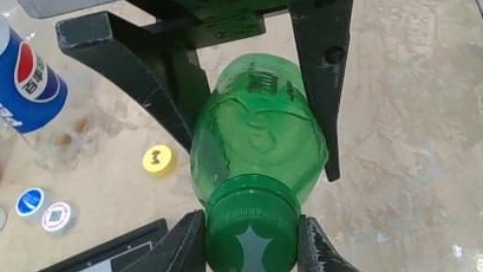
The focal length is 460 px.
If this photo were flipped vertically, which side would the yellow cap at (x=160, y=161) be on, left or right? left
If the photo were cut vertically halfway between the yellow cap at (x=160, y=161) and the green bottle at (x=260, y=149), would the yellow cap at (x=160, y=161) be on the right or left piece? left
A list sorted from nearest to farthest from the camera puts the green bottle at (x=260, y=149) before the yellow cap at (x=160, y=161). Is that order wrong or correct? correct
